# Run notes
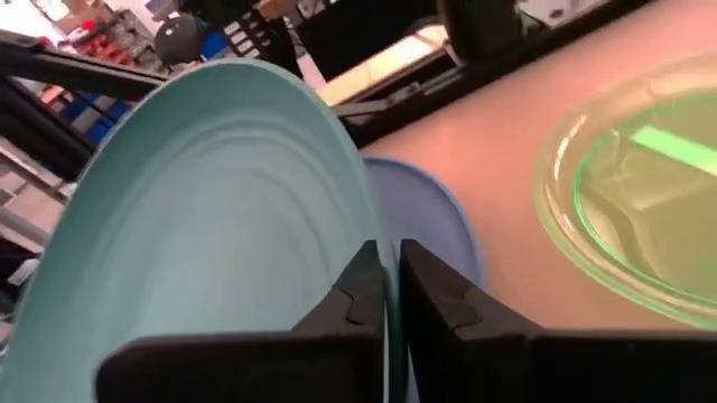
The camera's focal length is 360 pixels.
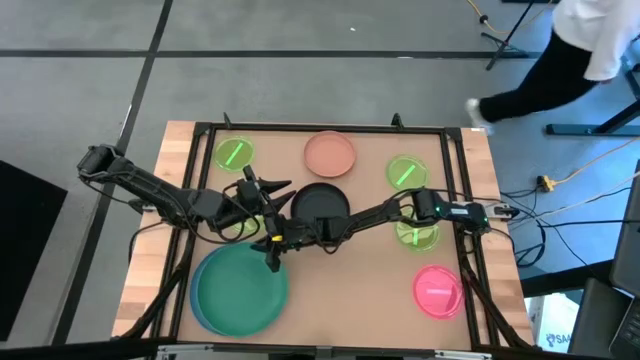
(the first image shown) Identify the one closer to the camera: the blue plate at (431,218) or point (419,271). Point (419,271)
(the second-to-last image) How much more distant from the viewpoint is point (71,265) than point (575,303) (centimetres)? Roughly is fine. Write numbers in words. Five centimetres
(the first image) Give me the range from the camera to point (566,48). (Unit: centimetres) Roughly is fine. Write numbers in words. Twenty-four centimetres
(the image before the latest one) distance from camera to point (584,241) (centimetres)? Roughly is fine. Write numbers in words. Fifteen centimetres
